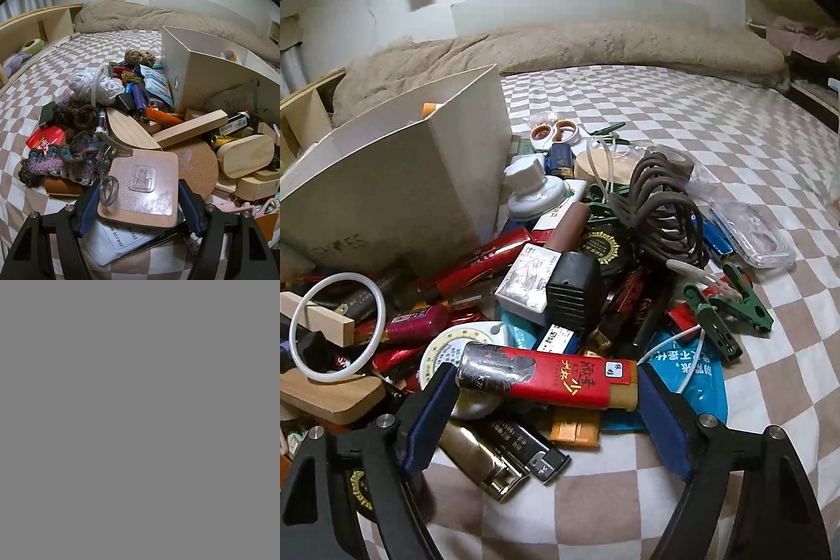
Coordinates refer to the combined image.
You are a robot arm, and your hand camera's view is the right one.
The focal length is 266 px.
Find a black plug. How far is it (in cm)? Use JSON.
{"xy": [572, 293], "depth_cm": 12.4}
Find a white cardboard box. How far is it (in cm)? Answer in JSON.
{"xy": [394, 202], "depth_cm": 14.1}
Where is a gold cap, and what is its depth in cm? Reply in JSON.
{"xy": [623, 396], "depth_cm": 10.2}
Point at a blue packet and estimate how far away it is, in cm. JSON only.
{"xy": [711, 388], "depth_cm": 10.8}
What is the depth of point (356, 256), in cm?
17.6
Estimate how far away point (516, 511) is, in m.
0.10
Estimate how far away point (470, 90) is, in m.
0.15
